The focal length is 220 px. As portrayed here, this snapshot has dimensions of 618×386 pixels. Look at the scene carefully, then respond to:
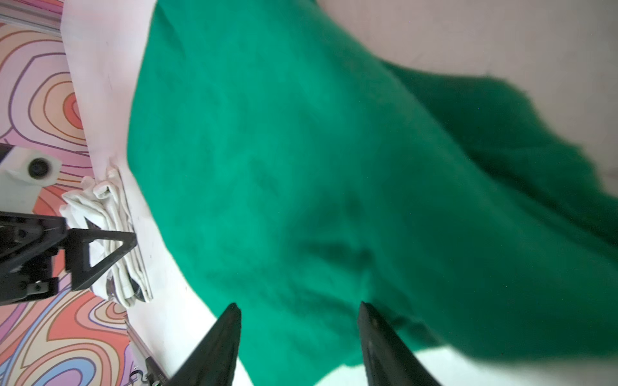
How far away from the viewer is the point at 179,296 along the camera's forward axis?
0.973 feet

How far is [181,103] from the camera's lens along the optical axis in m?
0.152

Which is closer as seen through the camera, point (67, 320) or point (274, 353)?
point (274, 353)

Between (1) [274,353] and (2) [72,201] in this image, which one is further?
(2) [72,201]

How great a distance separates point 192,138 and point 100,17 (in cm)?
32.5

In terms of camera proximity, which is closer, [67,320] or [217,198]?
[217,198]

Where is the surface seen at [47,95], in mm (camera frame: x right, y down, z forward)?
(-603, -222, 522)

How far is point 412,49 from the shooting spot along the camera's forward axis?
0.082 metres

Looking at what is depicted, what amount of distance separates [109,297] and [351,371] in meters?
0.474

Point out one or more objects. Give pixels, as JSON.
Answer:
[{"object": "folded white t-shirt", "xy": [117, 240]}]

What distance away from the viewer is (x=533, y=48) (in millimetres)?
64

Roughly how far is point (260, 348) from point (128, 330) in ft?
2.162

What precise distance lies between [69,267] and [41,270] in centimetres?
2.3

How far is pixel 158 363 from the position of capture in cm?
45.3

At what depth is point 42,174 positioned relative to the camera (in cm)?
22.9

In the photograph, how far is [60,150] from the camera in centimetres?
53.7

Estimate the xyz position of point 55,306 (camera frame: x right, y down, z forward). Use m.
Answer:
(-0.592, 0.261, 0.528)

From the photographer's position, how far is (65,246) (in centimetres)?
24.9
